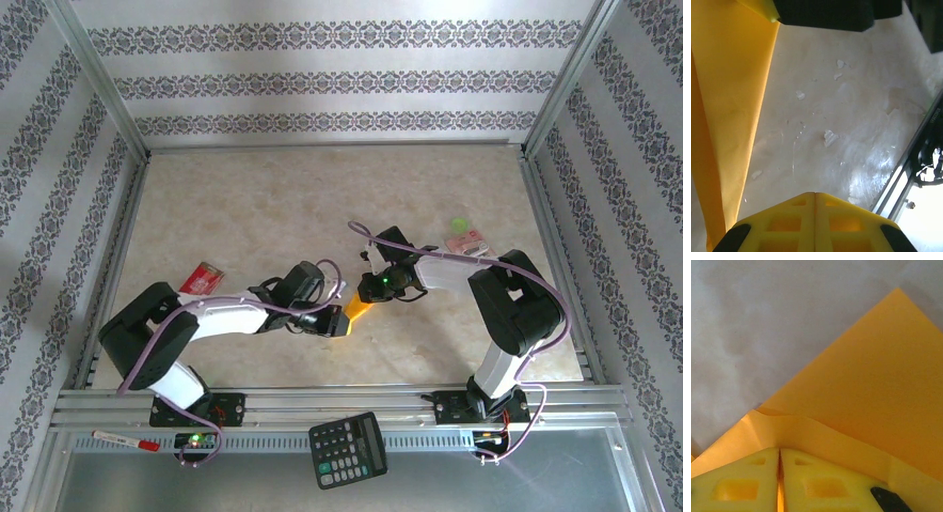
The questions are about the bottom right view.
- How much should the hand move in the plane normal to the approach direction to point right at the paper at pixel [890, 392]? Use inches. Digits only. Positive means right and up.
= 1.1, 1.4
